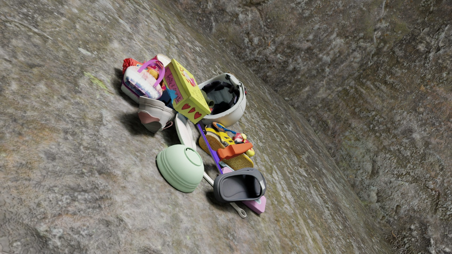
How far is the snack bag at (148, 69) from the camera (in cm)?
115.2
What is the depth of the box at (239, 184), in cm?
115.8
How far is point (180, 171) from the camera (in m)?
0.894
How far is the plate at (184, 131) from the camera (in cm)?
107.3
